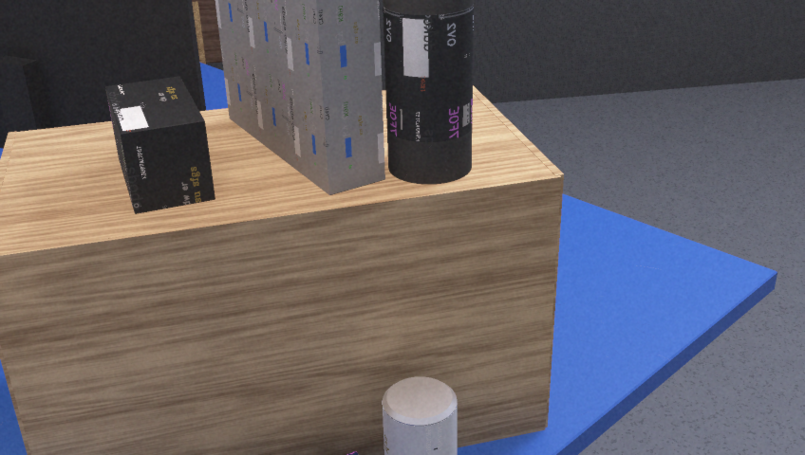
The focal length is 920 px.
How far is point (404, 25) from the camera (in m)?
0.745
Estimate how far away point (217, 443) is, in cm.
84.8
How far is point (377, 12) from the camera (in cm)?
74.5
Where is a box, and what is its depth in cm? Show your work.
Location: (160, 144)
Edge pixels: (117, 151), (206, 134)
Size in pixels = sqrt((206 - 117)^2 + (151 - 134)^2) = 91 px
Physical size: about 7.6 cm
Distance = focal length * physical size / size in pixels = 920 * 7.6 / 91 = 76.8 cm
